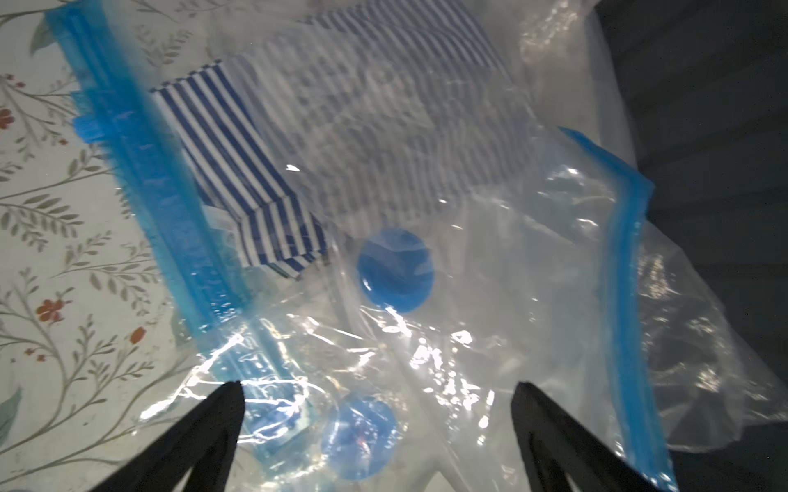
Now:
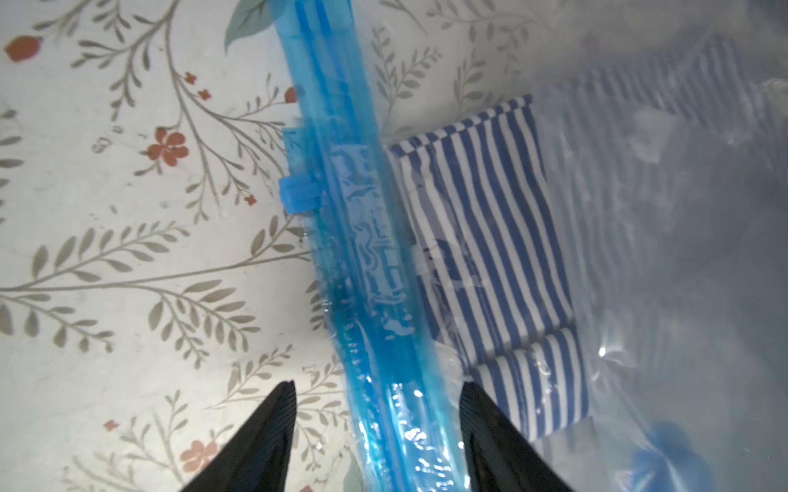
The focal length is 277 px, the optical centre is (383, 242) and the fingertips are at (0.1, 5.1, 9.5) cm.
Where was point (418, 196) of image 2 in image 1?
[174, 115]
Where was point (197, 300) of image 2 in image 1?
[34, 208]
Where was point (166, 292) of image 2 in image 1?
[10, 205]
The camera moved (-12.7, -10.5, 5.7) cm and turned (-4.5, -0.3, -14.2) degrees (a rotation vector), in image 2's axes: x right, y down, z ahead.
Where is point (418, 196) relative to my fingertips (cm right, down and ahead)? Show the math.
Same point in image 1: (174, 115)
Lens distortion: small
With the camera's turn undone = (174, 115) rotated by (4.5, 0.3, 14.2) degrees = (208, 38)
Disparity in x = 208 - 418 = -210 px
Pixels from centre = 208 - 383 = -175 px
Depth = (focal length · move right - pixels from centre · move ahead) / disparity = (277 · (-12.7) - (-175) · 5.7) / (-210) = (-3517.9 - (-997.5)) / (-210) = -2520.4 / (-210) = 12.0 cm
Right of the camera = (x - centre x) · depth / focal length = (418 - 383) · 12.0 / 277 = 1.5 cm
Down from the camera = (y - centre y) · depth / focal length = (196 - 242) · 12.0 / 277 = -2.0 cm
Offset = (right, down, depth) - fingertips = (1.5, -2.0, 12.0) - (0.1, 5.1, 9.5) = (1.4, -7.1, 2.5) cm
Would the fingertips close on that exact spot? no
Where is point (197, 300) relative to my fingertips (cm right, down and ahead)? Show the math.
Same point in image 1: (34, 208)
Lens distortion: small
With the camera's turn undone = (34, 208) rotated by (4.5, 0.3, 14.2) degrees = (51, 100)
Disparity in y = 100 - 300 = -200 px
Pixels from centre = 100 - 242 = -142 px
Depth = (focal length · move down - pixels from centre · move ahead) / disparity = (277 · (-10.5) - (-142) · 5.7) / (-200) = (-2908.5 - (-809.4)) / (-200) = -2099.1 / (-200) = 10.5 cm
Right of the camera = (x - centre x) · depth / focal length = (197 - 383) · 10.5 / 277 = -7.1 cm
Down from the camera = (y - centre y) · depth / focal length = (300 - 242) · 10.5 / 277 = 2.2 cm
Offset = (right, down, depth) - fingertips = (-7.1, 2.2, 10.5) - (0.1, 5.1, 9.5) = (-7.2, -2.9, 1.0) cm
Would the fingertips close on that exact spot? no
